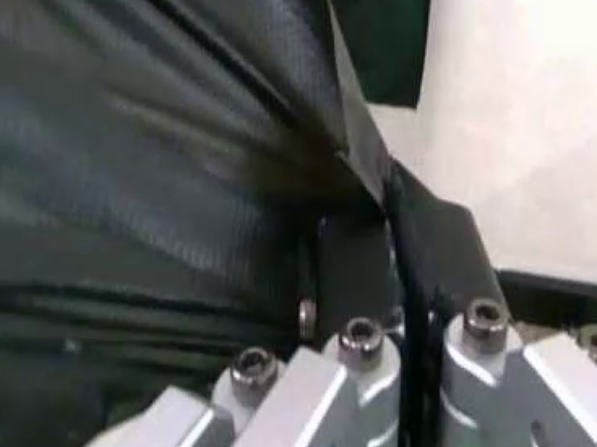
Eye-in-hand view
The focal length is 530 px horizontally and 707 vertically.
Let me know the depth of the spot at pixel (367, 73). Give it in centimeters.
Roughly 37.1 centimeters.
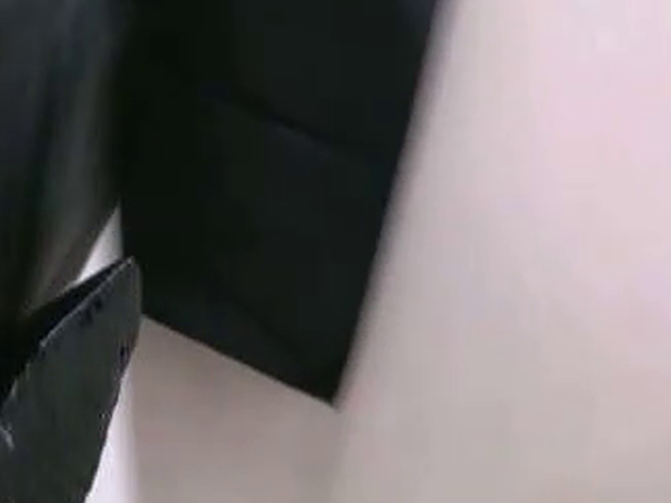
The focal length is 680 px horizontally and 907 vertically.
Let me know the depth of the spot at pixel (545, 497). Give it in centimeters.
Roughly 46.2 centimeters.
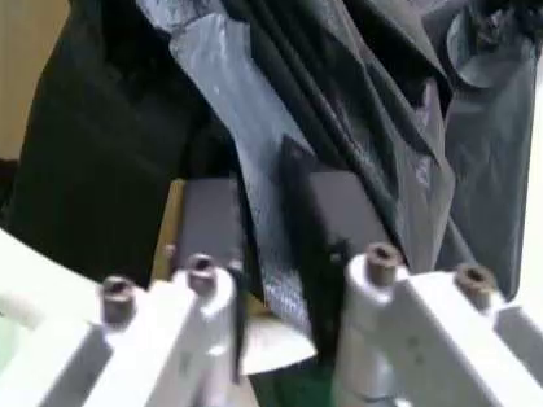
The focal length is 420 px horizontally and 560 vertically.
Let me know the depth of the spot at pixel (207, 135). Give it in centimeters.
Roughly 13.5 centimeters.
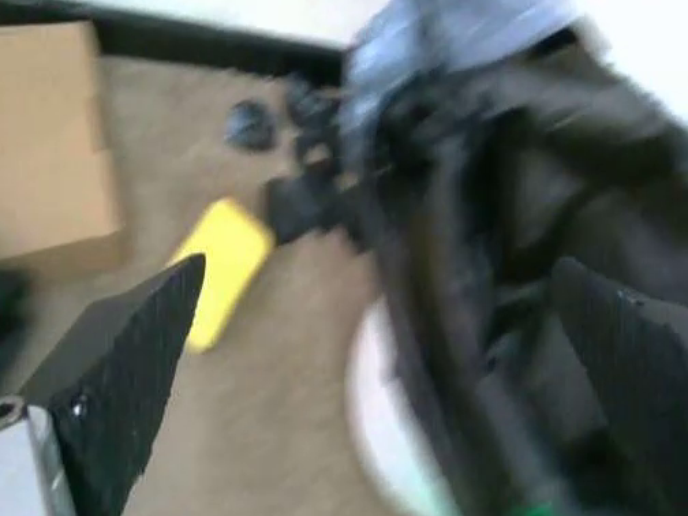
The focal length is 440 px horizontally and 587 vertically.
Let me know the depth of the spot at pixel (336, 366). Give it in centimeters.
Roughly 47.1 centimeters.
